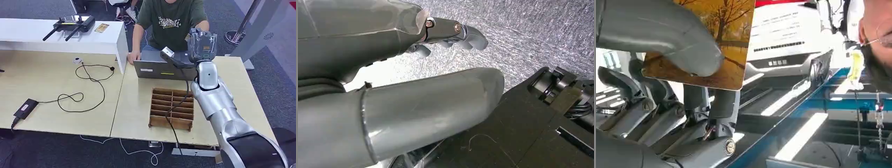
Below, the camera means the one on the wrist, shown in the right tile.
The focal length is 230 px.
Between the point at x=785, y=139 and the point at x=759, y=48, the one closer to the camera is the point at x=785, y=139.
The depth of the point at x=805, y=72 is 7.76 metres.
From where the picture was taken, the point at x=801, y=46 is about 7.56 metres away.
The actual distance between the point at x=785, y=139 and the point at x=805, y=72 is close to 4.32 metres.
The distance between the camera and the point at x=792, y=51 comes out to 7.72 metres.
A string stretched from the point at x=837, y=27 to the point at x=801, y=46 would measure 5.81 metres.
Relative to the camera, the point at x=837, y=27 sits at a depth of 1.89 metres.
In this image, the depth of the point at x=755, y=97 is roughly 7.00 metres.
